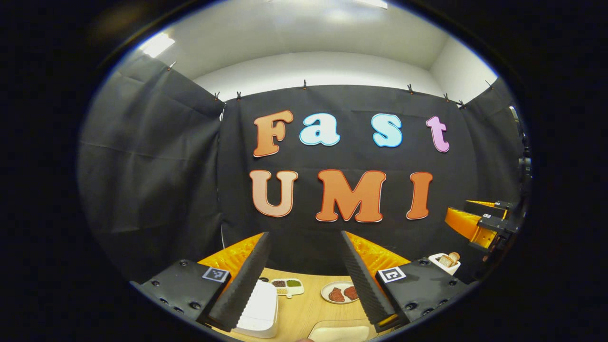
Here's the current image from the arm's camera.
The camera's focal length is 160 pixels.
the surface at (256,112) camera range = 98 cm
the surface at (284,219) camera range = 81 cm
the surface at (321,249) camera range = 73 cm
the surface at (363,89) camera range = 81 cm
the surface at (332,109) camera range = 83 cm
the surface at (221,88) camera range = 140 cm
